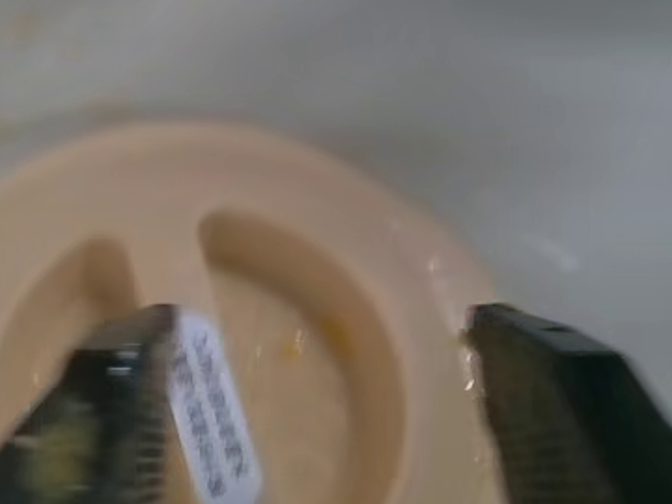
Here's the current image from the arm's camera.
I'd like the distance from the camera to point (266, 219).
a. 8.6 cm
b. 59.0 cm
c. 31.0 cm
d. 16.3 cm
d

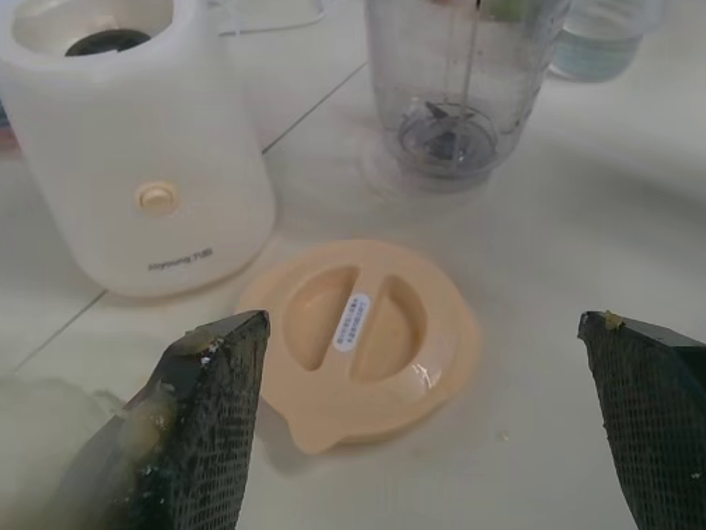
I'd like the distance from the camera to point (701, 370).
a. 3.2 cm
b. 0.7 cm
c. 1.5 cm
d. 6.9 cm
d

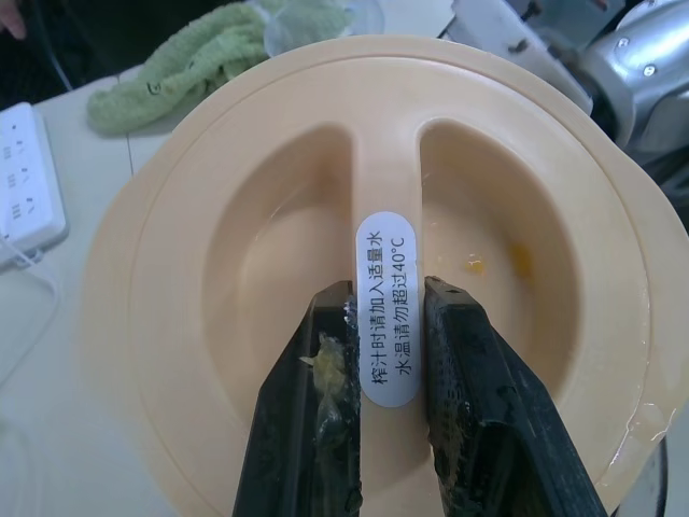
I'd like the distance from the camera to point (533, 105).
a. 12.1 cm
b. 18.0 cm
a

